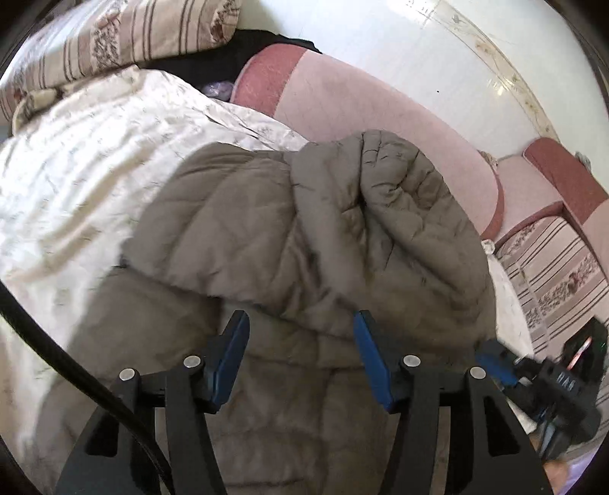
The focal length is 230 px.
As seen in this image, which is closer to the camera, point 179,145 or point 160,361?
point 160,361

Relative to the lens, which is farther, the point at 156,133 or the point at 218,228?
the point at 156,133

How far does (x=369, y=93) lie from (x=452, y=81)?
419mm

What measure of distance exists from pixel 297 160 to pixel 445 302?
0.189m

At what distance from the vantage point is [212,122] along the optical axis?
339mm

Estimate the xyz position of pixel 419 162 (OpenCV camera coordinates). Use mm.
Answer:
(136, -108, 234)

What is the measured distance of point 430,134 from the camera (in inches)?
16.26

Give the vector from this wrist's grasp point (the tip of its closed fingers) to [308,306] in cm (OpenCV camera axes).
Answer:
(0.4, 0.0, 2.6)

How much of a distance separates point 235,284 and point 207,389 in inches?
3.23

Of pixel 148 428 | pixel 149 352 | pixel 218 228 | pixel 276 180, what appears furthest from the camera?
pixel 276 180

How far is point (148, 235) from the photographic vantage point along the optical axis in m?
0.142

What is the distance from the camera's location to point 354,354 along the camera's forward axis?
16.7cm

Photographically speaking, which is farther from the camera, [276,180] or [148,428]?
[276,180]

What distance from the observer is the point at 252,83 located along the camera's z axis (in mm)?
356

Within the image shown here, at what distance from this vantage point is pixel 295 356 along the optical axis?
150 mm

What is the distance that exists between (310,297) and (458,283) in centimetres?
13.9

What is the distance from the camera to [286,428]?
0.123 m

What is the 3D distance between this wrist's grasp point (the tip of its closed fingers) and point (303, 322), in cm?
2.7

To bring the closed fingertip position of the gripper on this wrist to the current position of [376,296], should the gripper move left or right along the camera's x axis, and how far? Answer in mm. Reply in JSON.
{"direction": "right", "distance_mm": 53}

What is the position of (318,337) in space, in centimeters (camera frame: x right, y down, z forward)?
(1.1, 5.9, 16.0)

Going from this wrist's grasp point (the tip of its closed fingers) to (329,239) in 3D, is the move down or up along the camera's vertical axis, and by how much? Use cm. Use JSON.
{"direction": "up", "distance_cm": 4.6}

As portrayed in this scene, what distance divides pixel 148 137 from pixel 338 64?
40.2 centimetres

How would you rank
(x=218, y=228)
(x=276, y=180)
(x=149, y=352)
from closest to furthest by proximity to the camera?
(x=149, y=352), (x=218, y=228), (x=276, y=180)

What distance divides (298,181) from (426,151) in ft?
1.252

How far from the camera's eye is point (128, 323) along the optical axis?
11.7 centimetres

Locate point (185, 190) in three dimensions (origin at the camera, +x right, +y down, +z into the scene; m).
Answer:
(-0.095, -0.052, 0.167)

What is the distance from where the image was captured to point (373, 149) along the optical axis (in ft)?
0.715
